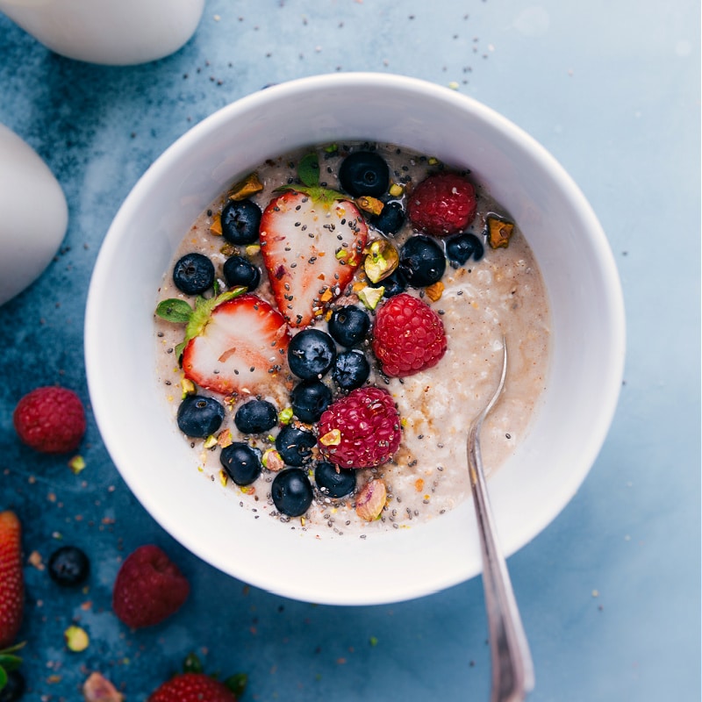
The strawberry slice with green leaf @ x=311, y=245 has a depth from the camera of 35 centimeters.
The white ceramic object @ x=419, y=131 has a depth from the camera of 33 centimeters.
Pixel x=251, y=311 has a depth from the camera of 35 centimeters.
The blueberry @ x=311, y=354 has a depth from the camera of 34 centimeters.
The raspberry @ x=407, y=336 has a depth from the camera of 33 centimeters.
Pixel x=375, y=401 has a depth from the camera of 34 centimeters.
